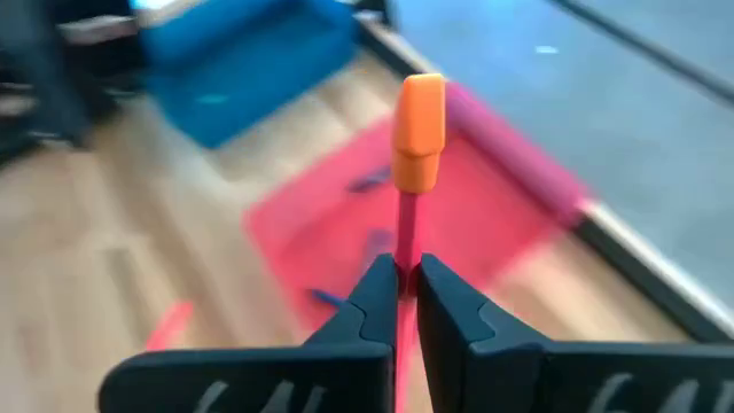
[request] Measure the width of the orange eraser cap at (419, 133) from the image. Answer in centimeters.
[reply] Something like 1.1 centimeters.
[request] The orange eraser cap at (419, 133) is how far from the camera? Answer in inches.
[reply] Estimated at 3.1 inches.
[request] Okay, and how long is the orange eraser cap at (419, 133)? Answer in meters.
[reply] I'd put the orange eraser cap at (419, 133) at 0.025 meters.
